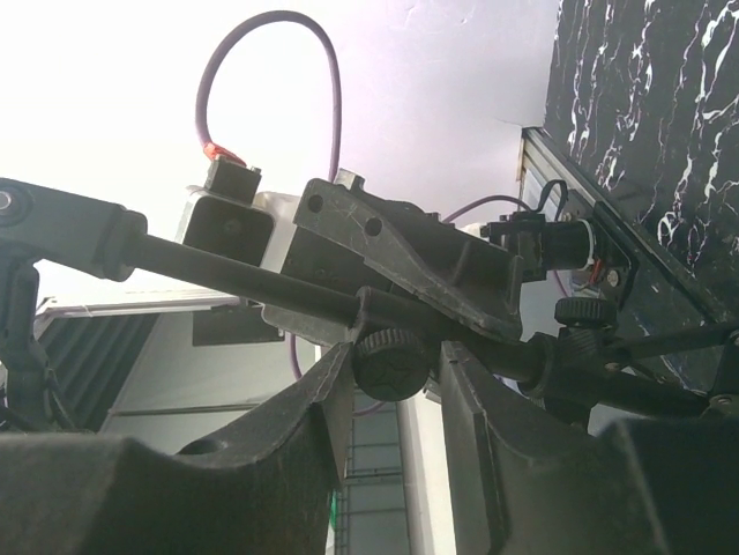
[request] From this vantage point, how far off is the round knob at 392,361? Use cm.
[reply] 14.0 cm
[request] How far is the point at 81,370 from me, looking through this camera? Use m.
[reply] 3.072 m
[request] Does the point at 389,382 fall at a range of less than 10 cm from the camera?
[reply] no
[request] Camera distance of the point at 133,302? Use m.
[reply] 0.968 m
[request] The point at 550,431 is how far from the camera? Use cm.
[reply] 7.5 cm
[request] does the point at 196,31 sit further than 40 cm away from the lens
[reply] yes
